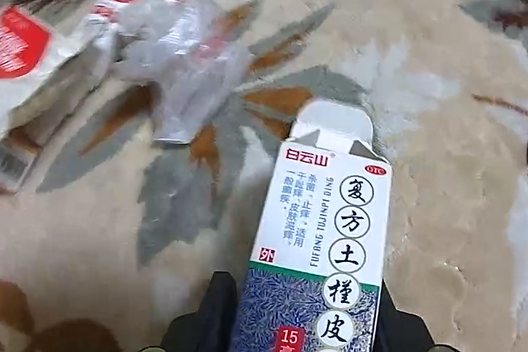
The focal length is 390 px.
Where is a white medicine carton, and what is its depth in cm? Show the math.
Pixel: (319, 267)
Opposite edges: (238, 305), (375, 335)
Span in pixels = sqrt((375 - 238)^2 + (335 - 305)^2) = 140 px
Actual span: about 3.4 cm
Depth = focal length * actual span / span in pixels = 390 * 3.4 / 140 = 9.5 cm
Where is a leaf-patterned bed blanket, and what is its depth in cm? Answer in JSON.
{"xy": [489, 141], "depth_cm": 16.4}
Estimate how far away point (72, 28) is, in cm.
20.0
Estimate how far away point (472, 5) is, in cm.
23.1
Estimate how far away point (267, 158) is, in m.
0.16
